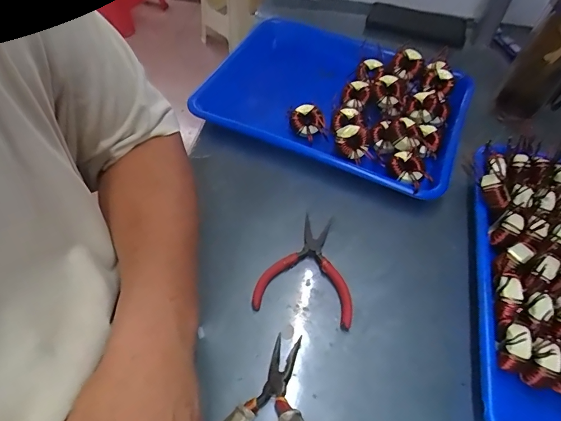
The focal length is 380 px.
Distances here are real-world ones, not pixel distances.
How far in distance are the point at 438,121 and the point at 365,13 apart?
0.316 m

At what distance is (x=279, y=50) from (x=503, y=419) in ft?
1.795

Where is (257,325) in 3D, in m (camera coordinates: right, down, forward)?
(-0.022, 0.107, 0.354)

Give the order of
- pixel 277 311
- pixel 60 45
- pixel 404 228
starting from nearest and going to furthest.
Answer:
1. pixel 60 45
2. pixel 277 311
3. pixel 404 228

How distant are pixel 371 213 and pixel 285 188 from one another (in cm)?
10.2

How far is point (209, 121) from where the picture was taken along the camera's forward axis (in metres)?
0.491

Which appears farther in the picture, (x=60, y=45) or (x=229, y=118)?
(x=229, y=118)

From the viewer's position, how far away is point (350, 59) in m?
0.565

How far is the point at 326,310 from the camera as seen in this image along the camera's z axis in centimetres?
36.5

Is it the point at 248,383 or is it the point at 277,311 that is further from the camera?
the point at 277,311

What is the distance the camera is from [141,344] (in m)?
0.249

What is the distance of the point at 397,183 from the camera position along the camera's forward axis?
16.77 inches

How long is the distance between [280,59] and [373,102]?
185 mm

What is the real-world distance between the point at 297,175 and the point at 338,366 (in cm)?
21.8

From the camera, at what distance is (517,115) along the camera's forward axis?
50.8 cm

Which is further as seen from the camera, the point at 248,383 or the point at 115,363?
the point at 248,383

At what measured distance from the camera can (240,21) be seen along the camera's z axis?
73.31 inches

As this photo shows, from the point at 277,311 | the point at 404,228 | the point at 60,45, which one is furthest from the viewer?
the point at 404,228

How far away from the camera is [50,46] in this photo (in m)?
0.263

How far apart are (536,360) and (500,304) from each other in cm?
5.0

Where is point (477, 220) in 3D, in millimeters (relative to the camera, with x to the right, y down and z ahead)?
(208, 11, 403)

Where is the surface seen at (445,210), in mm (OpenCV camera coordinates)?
(181, 0, 420)

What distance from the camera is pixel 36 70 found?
0.252 metres
